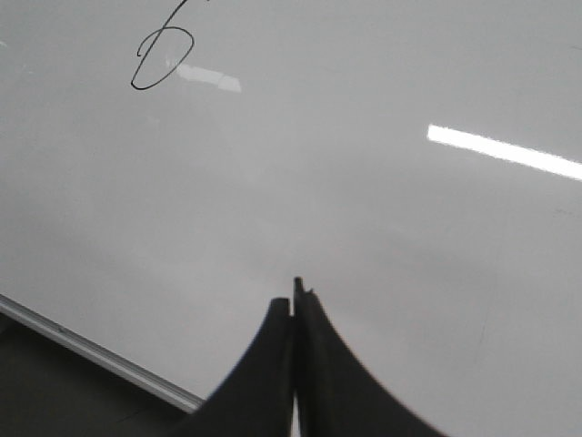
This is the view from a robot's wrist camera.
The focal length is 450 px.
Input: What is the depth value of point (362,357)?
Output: about 336 mm
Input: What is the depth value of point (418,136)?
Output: about 320 mm
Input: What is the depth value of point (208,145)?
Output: about 379 mm
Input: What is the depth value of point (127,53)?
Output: about 403 mm
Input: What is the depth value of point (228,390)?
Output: about 74 mm
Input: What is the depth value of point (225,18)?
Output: about 368 mm
